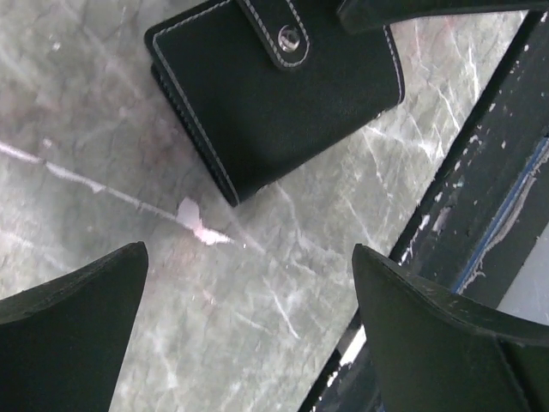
**Question:** Let me know the depth of the spot at (293, 330). I need it in mm. A rough figure will do. Tell me briefly.
**Answer:** I'd say 222 mm.

**Question:** How far is it from the frame rail located at (501, 172) over to the spot at (75, 323)? I need it in mm. A rough figure will do. Tell me briefly.
**Answer:** Roughly 268 mm in a straight line.

**Question:** Find the distance between the frame rail located at (501, 172) and the camera. I need it in mm. A rough figure will do. Tell me briefly.
**Answer:** Its depth is about 255 mm.

**Question:** Distance of the spot at (308, 71) from camera < 73 mm?
**Answer:** No.

**Question:** Determine whether the spot at (184, 332) is positioned at a distance of less than 90 mm from the camera.
**Answer:** No.

**Question:** Next: the spot at (304, 87) or the spot at (465, 167), which is closer to the camera? Tell me briefly.
**Answer:** The spot at (304, 87) is the nearer one.

**Question:** please estimate depth for the spot at (75, 323)
I need it in mm. A rough figure will do. Tell me briefly.
**Answer:** The camera is 91 mm from the spot at (75, 323).

**Question:** How long would a straight line from the spot at (304, 87) to the spot at (308, 71) be? I need it in mm. A rough figure will do. Tell me briefly.
**Answer:** Around 7 mm.

